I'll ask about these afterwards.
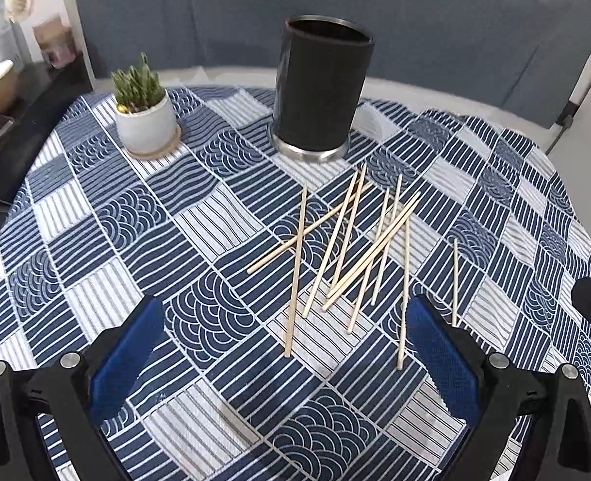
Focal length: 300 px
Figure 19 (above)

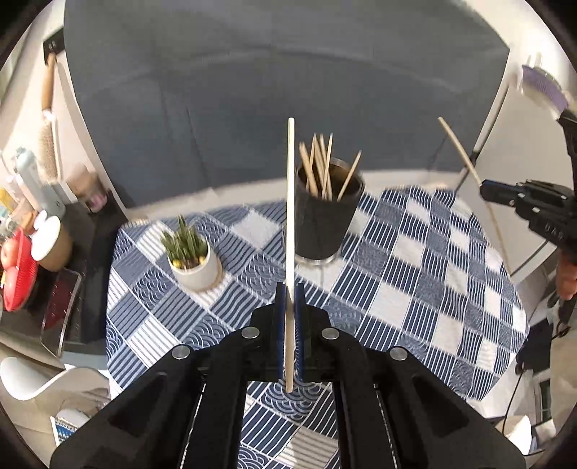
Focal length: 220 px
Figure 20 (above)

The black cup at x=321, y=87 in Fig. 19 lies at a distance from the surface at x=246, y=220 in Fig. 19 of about 16.6 cm.
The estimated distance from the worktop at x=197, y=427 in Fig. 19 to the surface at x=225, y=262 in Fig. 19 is 15.9 cm.
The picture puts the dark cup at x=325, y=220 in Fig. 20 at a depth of 31.4 cm.
